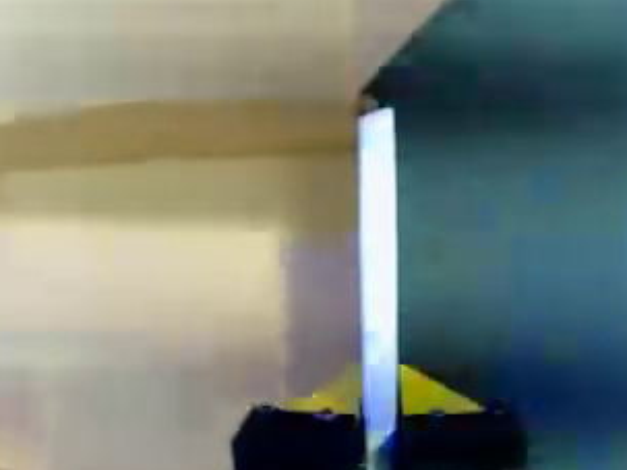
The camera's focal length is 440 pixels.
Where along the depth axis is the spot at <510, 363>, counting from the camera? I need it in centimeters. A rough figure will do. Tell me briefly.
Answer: The camera is separated from the spot at <510, 363> by 11 cm.
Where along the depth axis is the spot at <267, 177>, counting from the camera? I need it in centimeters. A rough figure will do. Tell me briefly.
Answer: The camera is separated from the spot at <267, 177> by 12 cm.
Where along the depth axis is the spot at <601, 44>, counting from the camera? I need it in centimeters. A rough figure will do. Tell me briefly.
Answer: The camera is separated from the spot at <601, 44> by 10 cm.
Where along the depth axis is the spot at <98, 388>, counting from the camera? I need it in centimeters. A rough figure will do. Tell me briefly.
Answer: The camera is separated from the spot at <98, 388> by 13 cm.
